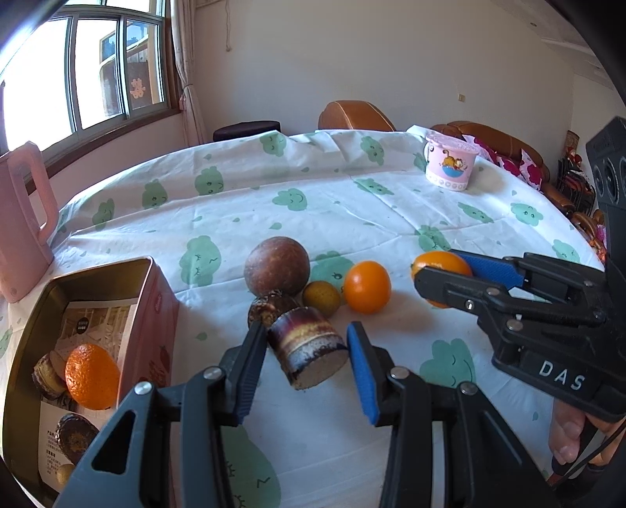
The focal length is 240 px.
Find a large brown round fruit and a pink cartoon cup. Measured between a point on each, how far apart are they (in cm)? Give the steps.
Large brown round fruit: at (279, 265), depth: about 14.9 cm
Pink cartoon cup: at (450, 157), depth: about 31.5 cm
Difference in the image plane: about 31.5 cm
Depth difference = 31.5 - 14.9 = 16.6 cm
Straight-line distance = sqrt(difference in the image plane^2 + depth difference^2) = sqrt(31.5^2 + 16.6^2) = 35.6 cm
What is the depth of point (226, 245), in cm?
22.9
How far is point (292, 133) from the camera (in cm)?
215.8
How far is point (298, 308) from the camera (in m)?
0.118
